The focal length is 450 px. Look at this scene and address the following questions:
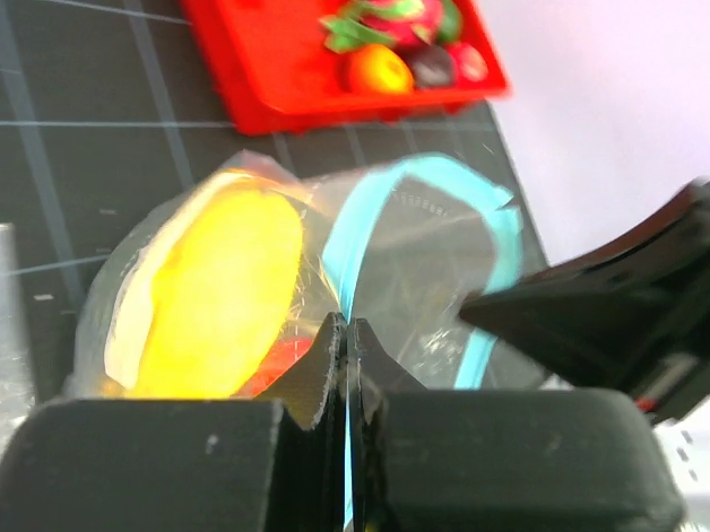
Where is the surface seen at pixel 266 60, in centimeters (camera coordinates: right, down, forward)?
(-9.5, -22.0, 47.4)

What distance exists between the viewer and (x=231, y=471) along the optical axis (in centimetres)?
3.1

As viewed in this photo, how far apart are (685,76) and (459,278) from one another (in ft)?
2.008

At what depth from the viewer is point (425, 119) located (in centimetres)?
63.2

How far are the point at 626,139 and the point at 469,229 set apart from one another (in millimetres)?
599

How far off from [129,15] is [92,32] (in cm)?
4.2

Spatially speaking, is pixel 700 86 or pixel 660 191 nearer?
pixel 700 86

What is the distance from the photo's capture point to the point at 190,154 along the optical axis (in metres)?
0.396

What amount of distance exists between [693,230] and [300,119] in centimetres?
35.4

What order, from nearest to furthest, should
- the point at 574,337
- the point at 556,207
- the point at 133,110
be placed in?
the point at 574,337 → the point at 133,110 → the point at 556,207

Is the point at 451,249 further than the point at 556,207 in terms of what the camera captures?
No

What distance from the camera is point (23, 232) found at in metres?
0.304

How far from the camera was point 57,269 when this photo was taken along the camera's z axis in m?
0.310

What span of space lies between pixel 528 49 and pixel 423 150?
321 mm

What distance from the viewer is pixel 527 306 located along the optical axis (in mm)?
214

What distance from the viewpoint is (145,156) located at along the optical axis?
1.216 ft

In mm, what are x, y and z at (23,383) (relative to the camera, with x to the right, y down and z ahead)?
(-213, 75, 282)

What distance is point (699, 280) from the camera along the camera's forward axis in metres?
0.161

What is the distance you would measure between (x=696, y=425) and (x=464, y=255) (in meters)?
0.370

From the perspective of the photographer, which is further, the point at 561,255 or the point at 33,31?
the point at 561,255

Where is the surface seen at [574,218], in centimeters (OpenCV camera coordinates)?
(37.4, -8.1, 75.0)

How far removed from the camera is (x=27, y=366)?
0.937ft

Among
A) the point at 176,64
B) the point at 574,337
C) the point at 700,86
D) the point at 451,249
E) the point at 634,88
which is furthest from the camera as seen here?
the point at 634,88
